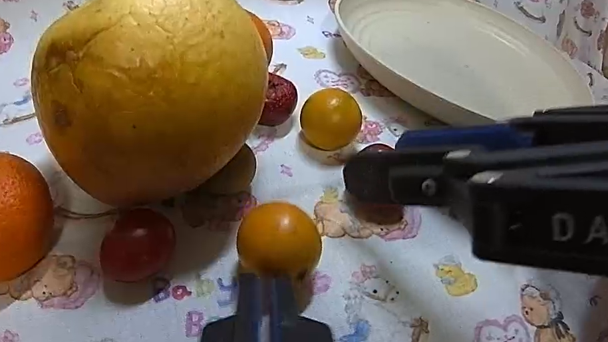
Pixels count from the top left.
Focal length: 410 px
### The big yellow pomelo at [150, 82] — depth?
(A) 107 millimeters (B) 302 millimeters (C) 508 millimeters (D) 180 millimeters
(A) 107 millimeters

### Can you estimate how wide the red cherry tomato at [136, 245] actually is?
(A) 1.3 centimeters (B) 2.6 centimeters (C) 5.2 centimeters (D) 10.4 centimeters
(B) 2.6 centimeters

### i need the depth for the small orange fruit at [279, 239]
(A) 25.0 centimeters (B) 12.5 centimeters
(B) 12.5 centimeters

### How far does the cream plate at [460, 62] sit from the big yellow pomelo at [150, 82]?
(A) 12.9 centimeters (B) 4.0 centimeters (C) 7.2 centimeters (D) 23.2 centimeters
(D) 23.2 centimeters

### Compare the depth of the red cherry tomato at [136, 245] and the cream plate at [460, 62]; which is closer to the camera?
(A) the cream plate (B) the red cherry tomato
(B) the red cherry tomato

